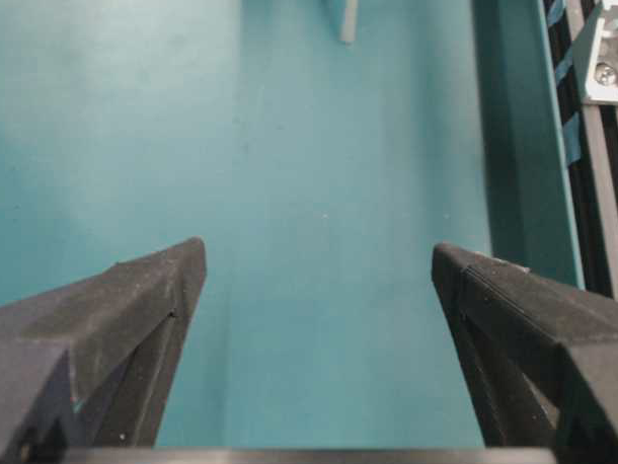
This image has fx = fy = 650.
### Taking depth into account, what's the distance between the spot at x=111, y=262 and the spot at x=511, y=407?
The distance is about 17.1 cm.

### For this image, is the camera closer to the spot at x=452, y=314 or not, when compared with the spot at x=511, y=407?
no

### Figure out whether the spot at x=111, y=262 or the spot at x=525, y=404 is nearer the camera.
It's the spot at x=525, y=404.

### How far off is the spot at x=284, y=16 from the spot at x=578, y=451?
It comes to 25.2 cm.

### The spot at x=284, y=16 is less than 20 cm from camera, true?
no

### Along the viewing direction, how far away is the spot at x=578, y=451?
Estimated at 9.1 cm.

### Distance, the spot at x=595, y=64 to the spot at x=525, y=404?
They're about 16.3 cm apart.

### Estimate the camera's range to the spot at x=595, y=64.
I'd estimate 24.1 cm.

